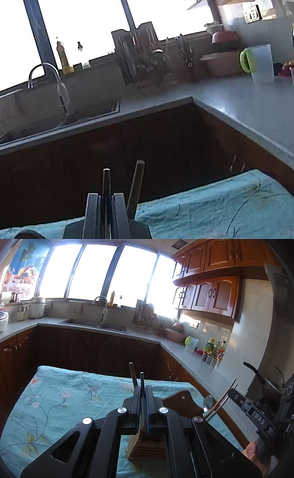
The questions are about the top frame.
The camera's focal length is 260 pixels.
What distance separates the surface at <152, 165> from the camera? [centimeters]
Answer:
121 cm
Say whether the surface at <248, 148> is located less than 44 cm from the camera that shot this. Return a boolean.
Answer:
false
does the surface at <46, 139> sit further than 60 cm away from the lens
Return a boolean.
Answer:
true
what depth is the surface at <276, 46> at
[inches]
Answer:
47 in
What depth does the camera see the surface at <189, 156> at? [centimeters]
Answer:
120 cm
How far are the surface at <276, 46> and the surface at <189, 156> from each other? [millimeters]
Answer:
740 mm
